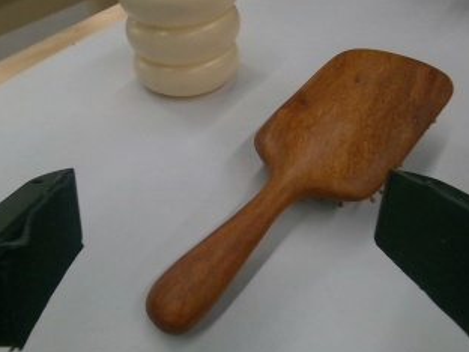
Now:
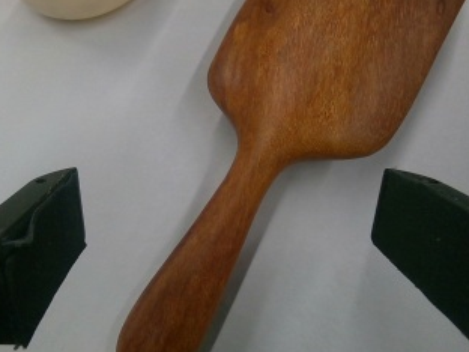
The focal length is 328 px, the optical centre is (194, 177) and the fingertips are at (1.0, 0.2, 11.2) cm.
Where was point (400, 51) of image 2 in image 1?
[385, 139]
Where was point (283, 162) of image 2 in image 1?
[297, 192]
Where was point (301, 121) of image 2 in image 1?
[313, 167]
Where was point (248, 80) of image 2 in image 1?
[282, 139]
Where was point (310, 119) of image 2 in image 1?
[320, 167]
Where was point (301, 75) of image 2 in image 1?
[317, 141]
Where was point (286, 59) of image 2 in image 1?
[309, 130]
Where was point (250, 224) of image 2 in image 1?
[267, 228]
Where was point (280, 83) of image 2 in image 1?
[303, 143]
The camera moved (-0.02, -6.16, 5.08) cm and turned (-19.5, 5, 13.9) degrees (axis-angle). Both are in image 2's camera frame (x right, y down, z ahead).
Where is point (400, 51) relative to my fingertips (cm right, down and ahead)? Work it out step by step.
In image 1: (385, 139)
Lens distortion: small
Corrected for the turn = (385, 139) rotated by (19.5, -5, -13.9) degrees = (340, -25)
Parallax in y = -25 - 51 = -76 px
Pixels from centre = -25 - 177 = -202 px
Depth = (focal length * move down - pixels from centre * move ahead) / parallax = (328 * (-6.16) - (-202) * 5.08) / (-76) = (-2020.48 - (-1026.16)) / (-76) = -994.32 / (-76) = 13.1 cm
Right of the camera: about 8.4 cm
Down from the camera: about -5.1 cm
Offset = (right, down, depth) - fingertips = (8.4, -5.1, 13.1) - (1.0, 0.2, 11.2) = (7.4, -5.3, 1.9) cm
Between the fingers? no
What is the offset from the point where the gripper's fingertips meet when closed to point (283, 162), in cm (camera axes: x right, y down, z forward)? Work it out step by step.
In image 1: (297, 192)
Lens distortion: small
Corrected for the turn = (297, 192) rotated by (19.5, -5, -13.9) degrees = (258, 56)
Parallax in y = 56 - 162 = -106 px
Pixels from centre = 56 - 177 = -121 px
Depth = (focal length * move down - pixels from centre * move ahead) / parallax = (328 * (-6.16) - (-121) * 5.08) / (-106) = (-2020.48 - (-614.68)) / (-106) = -1405.8 / (-106) = 13.3 cm
Right of the camera = (x - centre x) * depth / focal length = (283 - 194) * 13.3 / 328 = 3.6 cm
Down from the camera = (y - centre y) * depth / focal length = (162 - 177) * 13.3 / 328 = -0.6 cm
Offset = (right, down, depth) - fingertips = (3.6, -0.6, 13.3) - (1.0, 0.2, 11.2) = (2.6, -0.8, 2.1) cm
Between the fingers? no
